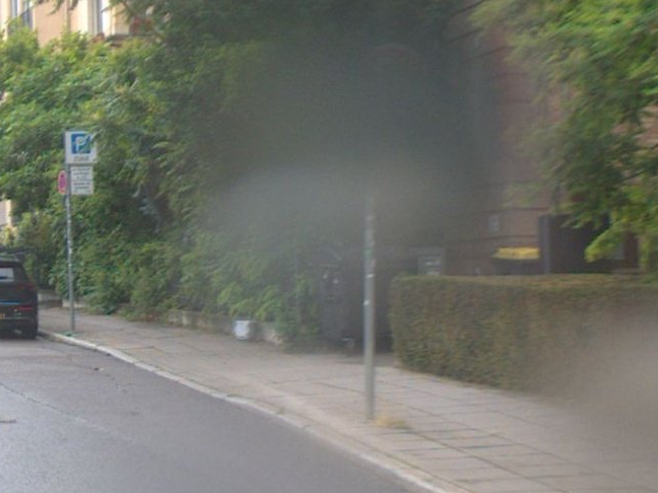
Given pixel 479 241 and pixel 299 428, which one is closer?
pixel 299 428

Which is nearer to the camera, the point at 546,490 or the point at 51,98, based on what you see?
the point at 546,490

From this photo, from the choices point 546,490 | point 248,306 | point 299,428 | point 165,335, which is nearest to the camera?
point 546,490

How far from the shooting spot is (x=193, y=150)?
24083mm

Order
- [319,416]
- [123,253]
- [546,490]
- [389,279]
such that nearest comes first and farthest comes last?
[546,490] → [319,416] → [389,279] → [123,253]

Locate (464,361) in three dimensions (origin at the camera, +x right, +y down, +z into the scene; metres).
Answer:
(1.37, 1.12, 16.90)

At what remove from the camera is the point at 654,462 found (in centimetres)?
1154

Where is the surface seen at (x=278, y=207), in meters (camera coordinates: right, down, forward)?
(-0.74, -0.55, 24.23)

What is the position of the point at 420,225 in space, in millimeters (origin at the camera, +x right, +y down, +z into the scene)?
(1540, -340, 27958)

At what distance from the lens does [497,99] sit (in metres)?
25.2

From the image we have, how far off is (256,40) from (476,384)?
370 inches

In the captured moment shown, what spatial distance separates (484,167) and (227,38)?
14.7ft

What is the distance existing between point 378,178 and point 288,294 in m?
2.10

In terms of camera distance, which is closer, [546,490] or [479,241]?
[546,490]

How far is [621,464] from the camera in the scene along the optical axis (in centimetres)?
1155

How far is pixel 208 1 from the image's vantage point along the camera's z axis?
82.9ft

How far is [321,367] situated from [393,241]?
3.32 m

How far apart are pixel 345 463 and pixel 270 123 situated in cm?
1162

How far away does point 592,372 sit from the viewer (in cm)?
1422

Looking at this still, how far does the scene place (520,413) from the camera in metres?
14.9

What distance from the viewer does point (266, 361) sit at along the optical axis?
938 inches

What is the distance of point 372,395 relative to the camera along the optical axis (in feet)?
57.4

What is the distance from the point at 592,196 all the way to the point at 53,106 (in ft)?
82.4
